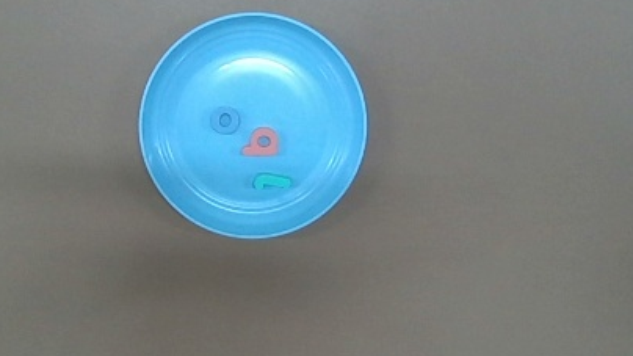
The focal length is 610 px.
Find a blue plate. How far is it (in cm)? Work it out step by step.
Pixel: (253, 108)
Edges: (140, 125), (365, 125)
Size in the image = 365 − 140 = 225 px
True size ≈ 19.6 cm
Depth = focal length × true size / size in the image = 610 × 19.6 / 225 = 53.1 cm
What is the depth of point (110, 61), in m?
0.536
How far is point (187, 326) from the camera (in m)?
0.590
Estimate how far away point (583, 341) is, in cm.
60.4
